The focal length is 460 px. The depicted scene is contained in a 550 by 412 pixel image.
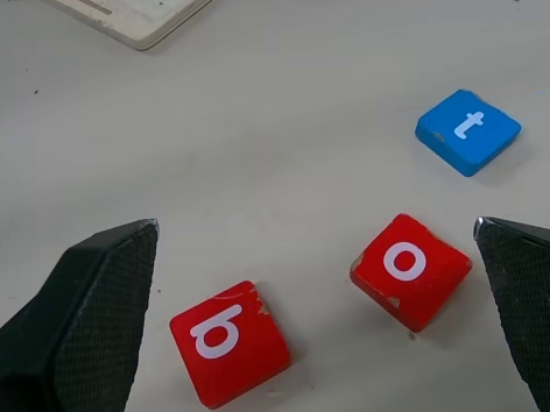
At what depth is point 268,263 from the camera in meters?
0.17

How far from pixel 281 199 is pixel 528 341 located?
0.362ft

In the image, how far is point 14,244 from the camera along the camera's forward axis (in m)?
0.18

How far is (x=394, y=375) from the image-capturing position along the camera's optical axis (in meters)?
0.14

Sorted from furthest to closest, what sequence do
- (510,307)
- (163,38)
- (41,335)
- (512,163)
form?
(163,38) → (512,163) → (510,307) → (41,335)

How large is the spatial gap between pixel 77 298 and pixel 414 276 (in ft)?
0.37

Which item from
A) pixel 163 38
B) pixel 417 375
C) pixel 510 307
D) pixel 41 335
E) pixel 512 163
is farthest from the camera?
pixel 163 38

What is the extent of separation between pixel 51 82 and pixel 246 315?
161mm

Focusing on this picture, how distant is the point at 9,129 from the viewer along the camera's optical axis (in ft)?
0.70

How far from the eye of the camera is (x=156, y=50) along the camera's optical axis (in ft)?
0.76

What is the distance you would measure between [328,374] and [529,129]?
5.10 inches

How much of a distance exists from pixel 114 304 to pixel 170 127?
5.49 inches

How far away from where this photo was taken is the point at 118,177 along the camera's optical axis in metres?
0.19

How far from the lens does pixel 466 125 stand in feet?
0.59

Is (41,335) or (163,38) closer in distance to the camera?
(41,335)

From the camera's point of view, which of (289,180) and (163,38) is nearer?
(289,180)

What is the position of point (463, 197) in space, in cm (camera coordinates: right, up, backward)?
(7.2, 0.3, -17.5)

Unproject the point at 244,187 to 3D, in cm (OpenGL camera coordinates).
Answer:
(-1.2, 0.7, -18.5)

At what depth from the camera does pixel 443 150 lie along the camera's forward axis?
181 millimetres

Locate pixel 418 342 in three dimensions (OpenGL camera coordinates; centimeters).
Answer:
(4.6, -4.4, -14.9)

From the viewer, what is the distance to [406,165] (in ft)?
0.60

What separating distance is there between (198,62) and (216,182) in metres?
0.07

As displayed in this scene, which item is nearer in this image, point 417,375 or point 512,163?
point 417,375
